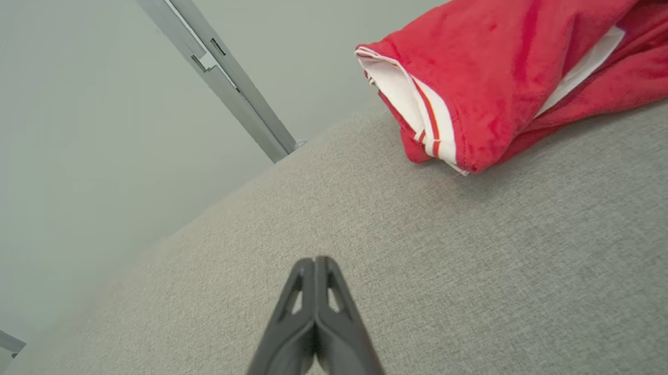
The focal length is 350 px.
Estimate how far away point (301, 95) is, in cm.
71.4
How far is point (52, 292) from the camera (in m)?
0.92
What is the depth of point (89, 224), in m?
0.82
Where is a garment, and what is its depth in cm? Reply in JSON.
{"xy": [467, 70], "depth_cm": 22.7}
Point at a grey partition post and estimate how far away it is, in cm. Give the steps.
Position in the image: (163, 1)
Endpoints: (198, 74), (228, 49)
Apparent span = √((228 - 198)² + (74 - 49)²) = 39 px
Physical span ≈ 7.1 cm
Distance from the camera = focal length · physical span / apparent span = 350 · 7.1 / 39 = 63.7 cm
